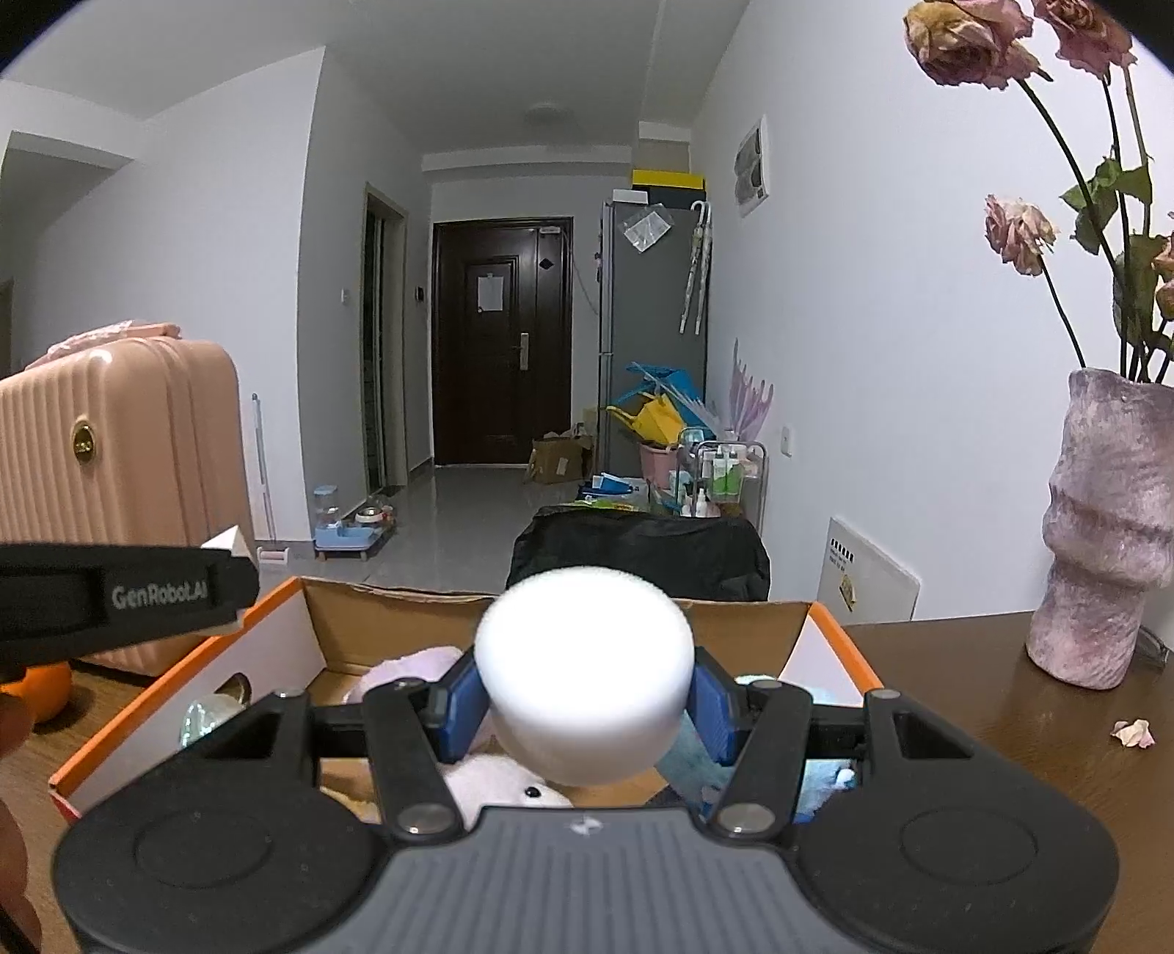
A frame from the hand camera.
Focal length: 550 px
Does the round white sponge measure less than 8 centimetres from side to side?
Yes.
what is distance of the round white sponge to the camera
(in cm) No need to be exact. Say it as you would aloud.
Twelve centimetres.
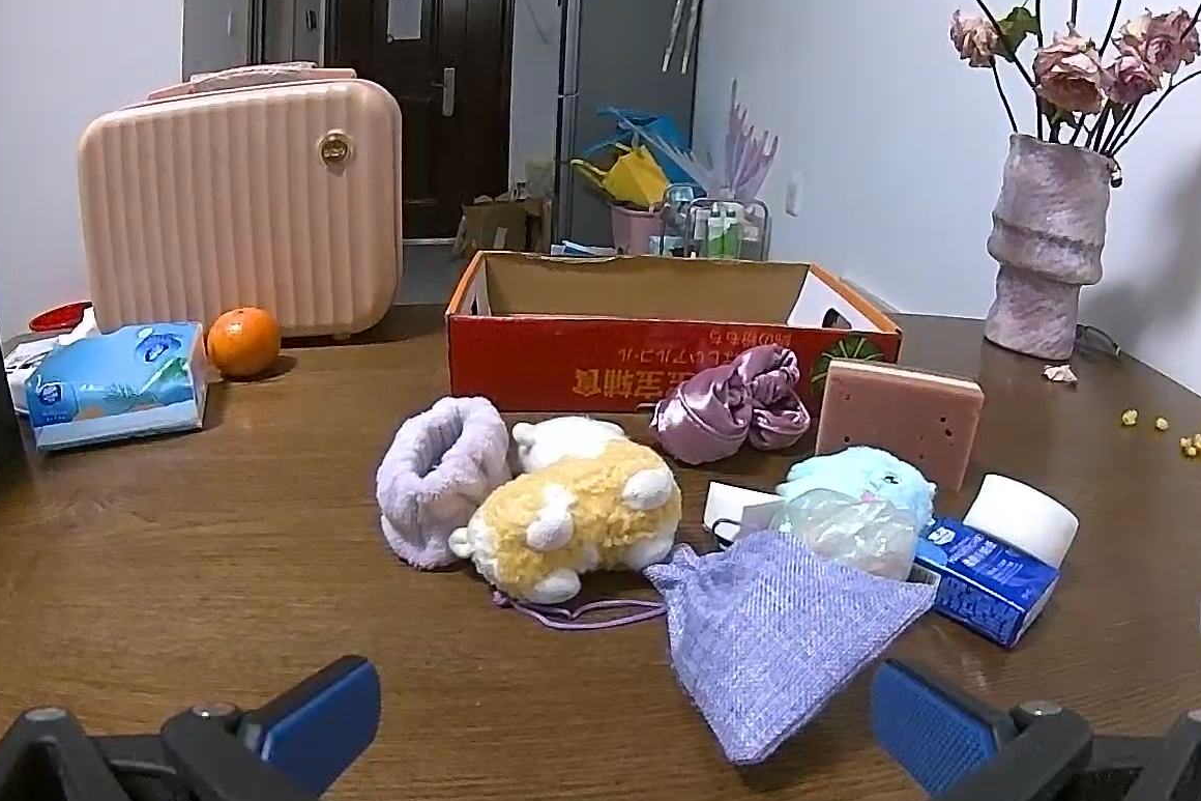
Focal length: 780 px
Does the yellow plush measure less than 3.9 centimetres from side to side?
No.
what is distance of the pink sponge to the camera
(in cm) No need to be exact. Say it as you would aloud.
Forty-six centimetres.
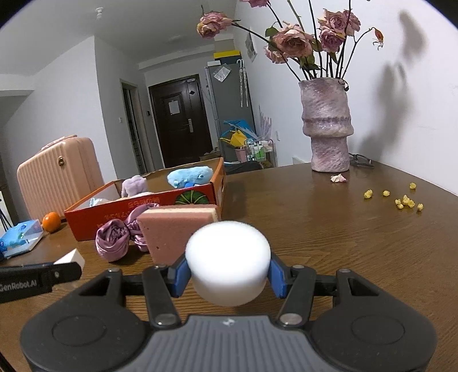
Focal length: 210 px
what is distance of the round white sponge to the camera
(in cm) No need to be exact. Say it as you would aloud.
Twelve centimetres.
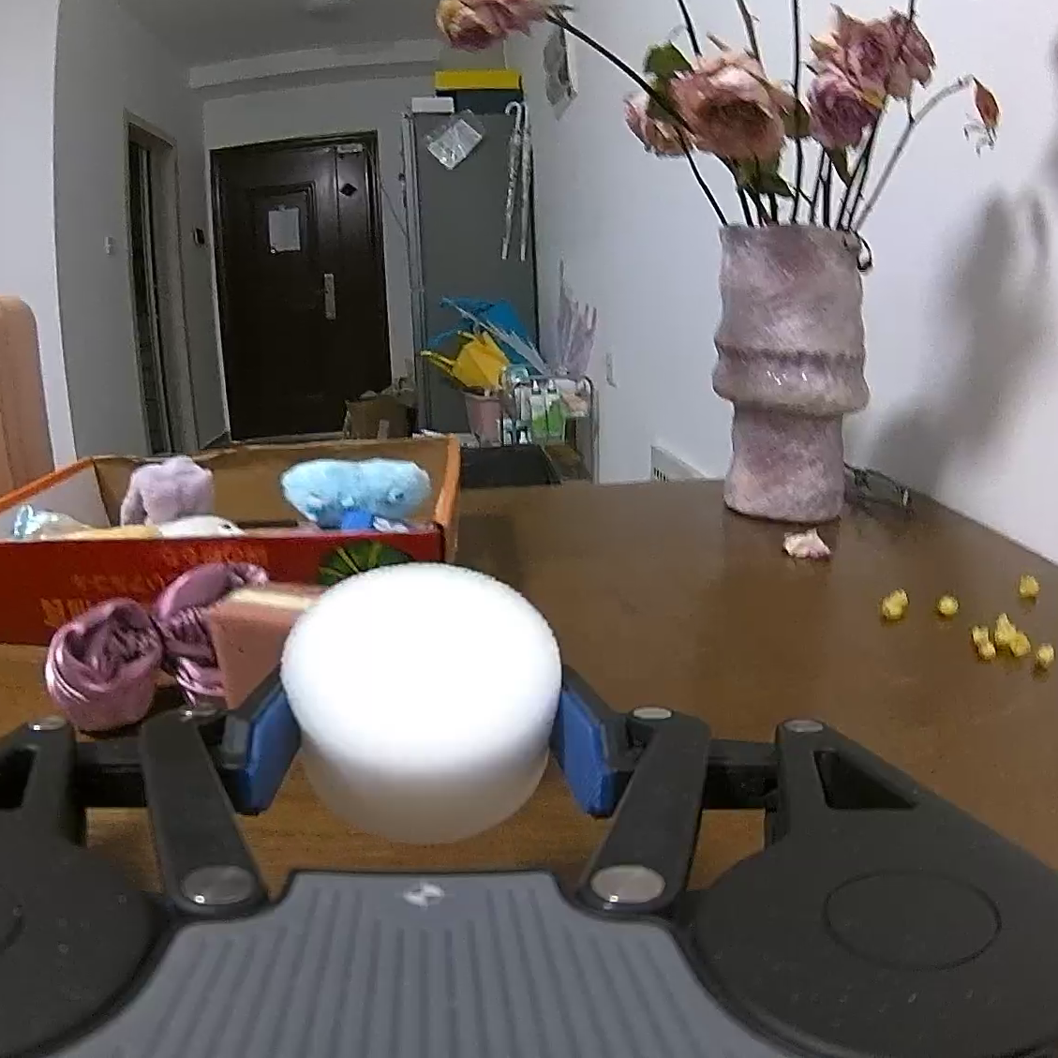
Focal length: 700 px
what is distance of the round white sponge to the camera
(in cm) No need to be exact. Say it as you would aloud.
Twelve centimetres.
